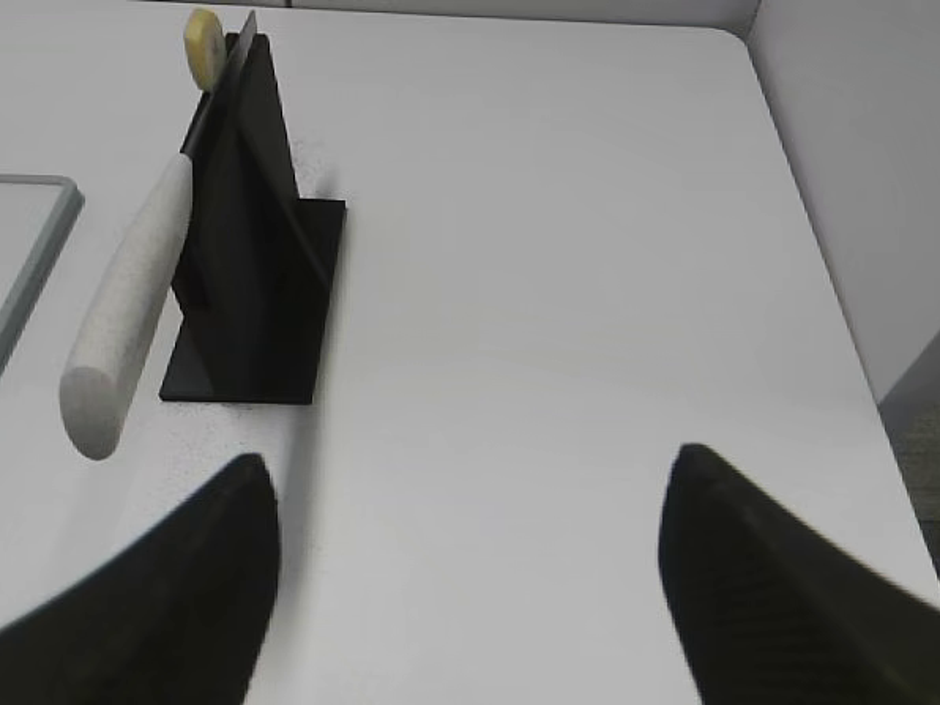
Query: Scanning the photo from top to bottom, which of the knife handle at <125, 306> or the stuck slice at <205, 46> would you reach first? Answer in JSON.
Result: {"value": "the stuck slice"}
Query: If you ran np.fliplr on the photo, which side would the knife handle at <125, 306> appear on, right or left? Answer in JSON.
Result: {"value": "right"}
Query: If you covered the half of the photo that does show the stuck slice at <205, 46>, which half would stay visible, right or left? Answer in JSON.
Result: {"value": "right"}
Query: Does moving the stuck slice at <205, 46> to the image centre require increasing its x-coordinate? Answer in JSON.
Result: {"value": "yes"}
